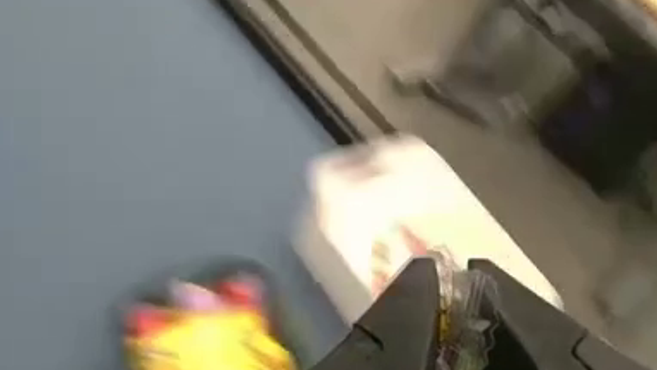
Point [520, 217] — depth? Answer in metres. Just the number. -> 1.994
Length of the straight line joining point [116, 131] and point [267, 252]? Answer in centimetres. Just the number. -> 16.0
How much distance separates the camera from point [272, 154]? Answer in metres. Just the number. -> 0.535
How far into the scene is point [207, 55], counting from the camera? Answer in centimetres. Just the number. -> 58.8
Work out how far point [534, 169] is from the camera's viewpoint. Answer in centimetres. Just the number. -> 224.5
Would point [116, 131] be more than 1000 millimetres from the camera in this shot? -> no
